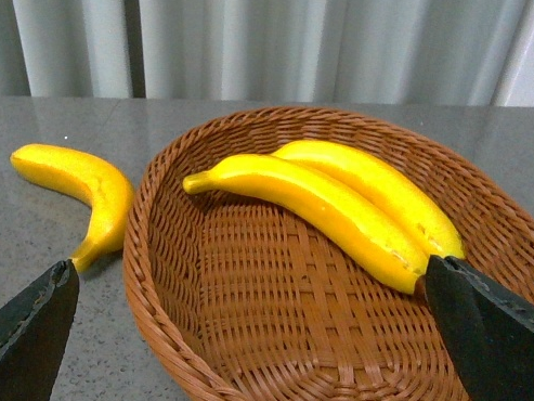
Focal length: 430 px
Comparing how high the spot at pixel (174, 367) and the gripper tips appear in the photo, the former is lower.
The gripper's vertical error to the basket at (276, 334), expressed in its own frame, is 14.9 centimetres down.
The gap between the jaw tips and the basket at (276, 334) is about 18.5 centimetres.
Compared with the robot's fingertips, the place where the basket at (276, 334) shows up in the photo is lower.
